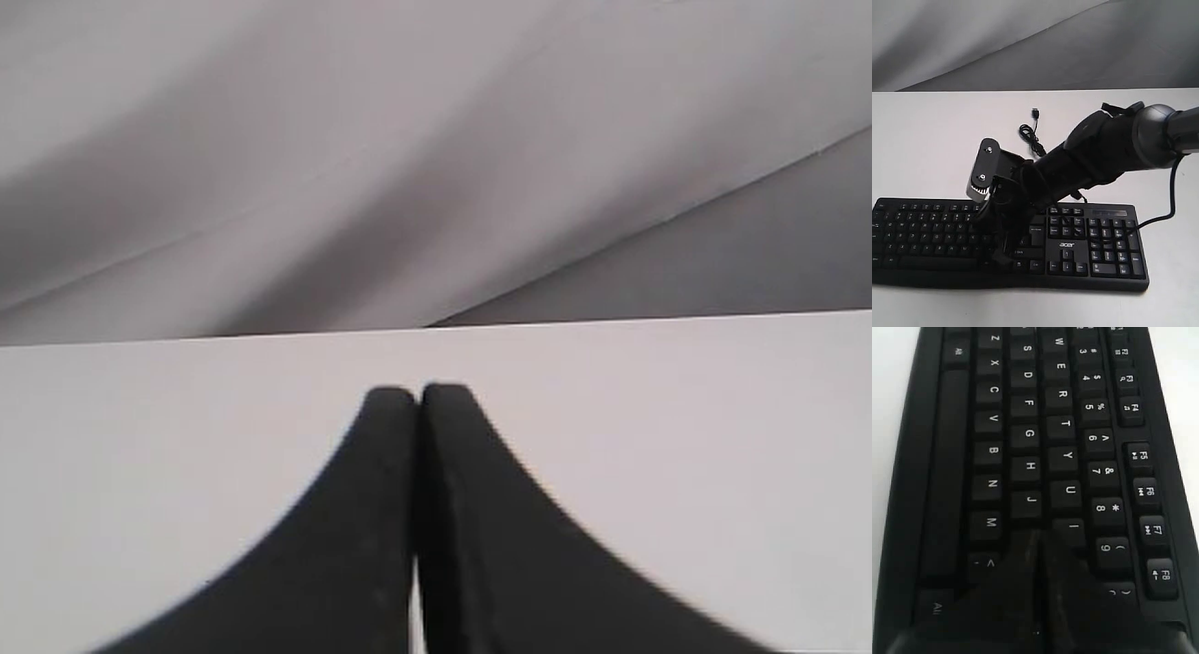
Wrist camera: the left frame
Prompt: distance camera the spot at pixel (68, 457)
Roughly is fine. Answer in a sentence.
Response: It's roughly 482 millimeters from the lens.

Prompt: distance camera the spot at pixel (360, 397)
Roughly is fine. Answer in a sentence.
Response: It's roughly 505 millimeters from the lens.

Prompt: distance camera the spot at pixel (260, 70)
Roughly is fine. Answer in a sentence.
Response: It's roughly 654 millimeters from the lens.

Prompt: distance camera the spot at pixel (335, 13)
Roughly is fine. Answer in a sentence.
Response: It's roughly 629 millimeters from the lens.

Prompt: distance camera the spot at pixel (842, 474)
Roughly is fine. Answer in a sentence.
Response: It's roughly 394 millimeters from the lens.

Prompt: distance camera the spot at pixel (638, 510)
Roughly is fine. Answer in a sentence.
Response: It's roughly 392 millimeters from the lens.

